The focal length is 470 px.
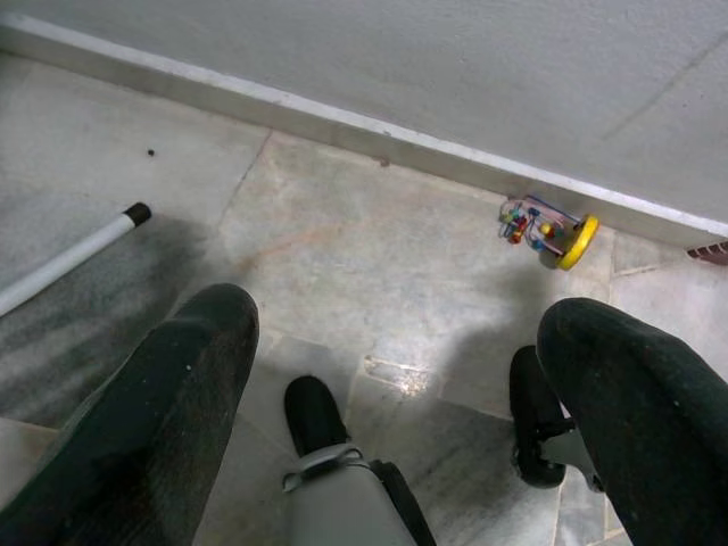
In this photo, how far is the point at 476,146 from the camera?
612mm

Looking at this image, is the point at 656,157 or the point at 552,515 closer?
the point at 656,157

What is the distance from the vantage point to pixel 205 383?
7.0 centimetres

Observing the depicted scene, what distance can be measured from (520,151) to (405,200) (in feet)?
0.589

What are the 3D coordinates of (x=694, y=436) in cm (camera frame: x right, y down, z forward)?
(4.2, 2.1, 6.0)

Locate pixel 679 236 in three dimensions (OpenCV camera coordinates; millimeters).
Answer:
(463, -56, 688)

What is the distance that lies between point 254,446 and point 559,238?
0.532 m

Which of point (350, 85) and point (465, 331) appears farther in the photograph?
point (465, 331)

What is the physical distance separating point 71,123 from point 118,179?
11.1cm

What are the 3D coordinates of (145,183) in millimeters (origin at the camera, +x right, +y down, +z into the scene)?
(-328, -130, 667)

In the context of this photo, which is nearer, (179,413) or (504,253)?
(179,413)

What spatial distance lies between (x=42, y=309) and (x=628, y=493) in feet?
2.432

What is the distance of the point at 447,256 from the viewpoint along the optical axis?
2.266ft

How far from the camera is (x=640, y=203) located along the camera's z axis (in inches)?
25.25

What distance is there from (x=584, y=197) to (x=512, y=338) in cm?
22.6

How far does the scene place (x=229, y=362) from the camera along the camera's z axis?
82mm

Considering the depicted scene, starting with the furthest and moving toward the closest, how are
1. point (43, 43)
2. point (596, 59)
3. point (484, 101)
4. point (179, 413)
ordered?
point (43, 43), point (484, 101), point (596, 59), point (179, 413)

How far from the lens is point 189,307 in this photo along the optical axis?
0.283 ft

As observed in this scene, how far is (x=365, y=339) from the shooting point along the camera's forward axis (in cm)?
66.5

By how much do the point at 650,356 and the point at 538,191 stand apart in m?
0.640

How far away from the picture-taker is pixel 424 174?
2.300ft

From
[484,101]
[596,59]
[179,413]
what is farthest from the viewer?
[484,101]

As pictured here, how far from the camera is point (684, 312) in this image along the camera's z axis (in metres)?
0.716
